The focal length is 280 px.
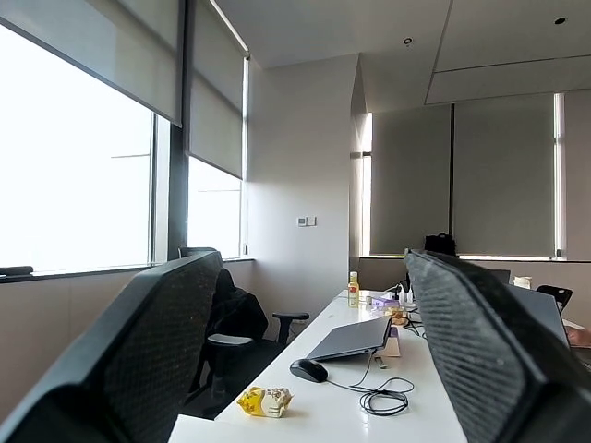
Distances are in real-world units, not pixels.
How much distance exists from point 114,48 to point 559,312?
199.2 cm

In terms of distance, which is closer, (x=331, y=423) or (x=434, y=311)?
(x=434, y=311)

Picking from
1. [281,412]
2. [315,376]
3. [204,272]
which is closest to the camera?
[204,272]

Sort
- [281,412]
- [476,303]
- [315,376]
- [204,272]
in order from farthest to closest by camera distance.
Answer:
[315,376]
[281,412]
[204,272]
[476,303]

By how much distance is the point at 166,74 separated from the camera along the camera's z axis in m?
1.65

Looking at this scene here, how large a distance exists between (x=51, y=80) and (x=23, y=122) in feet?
0.75

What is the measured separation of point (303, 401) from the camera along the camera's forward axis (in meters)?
0.60

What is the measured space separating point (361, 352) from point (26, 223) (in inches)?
50.10

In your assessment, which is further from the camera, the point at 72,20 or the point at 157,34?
the point at 157,34

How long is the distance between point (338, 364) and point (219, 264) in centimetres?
78.4

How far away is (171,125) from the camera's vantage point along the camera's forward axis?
5.515 feet

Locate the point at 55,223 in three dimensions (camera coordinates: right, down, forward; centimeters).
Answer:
(-100.9, -6.7, 113.4)

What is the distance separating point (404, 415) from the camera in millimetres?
560

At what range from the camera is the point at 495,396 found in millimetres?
56

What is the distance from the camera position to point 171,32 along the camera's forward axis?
1.68 meters

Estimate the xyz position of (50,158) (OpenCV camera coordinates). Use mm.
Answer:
(-1023, -329, 1121)

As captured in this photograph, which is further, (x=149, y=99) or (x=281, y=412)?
(x=149, y=99)

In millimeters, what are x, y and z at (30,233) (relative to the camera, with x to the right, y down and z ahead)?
(-1030, -28, 1048)

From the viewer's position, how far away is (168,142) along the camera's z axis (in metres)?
1.64

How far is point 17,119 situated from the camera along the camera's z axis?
3.310 feet

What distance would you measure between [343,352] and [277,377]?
0.637ft

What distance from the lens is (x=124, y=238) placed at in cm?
144.1

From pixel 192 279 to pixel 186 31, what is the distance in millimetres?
2299
